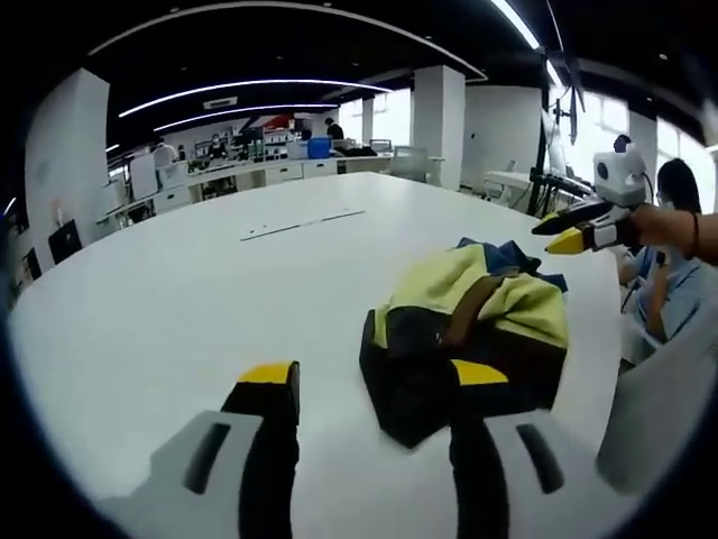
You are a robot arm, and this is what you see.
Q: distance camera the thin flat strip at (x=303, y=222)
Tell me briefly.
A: It's roughly 0.48 m from the lens.
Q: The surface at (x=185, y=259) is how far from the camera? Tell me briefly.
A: Close to 0.34 m.
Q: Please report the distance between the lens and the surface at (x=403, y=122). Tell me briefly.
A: Estimated at 4.65 m.
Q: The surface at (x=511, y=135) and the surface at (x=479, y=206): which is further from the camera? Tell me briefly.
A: That would be the surface at (x=511, y=135).
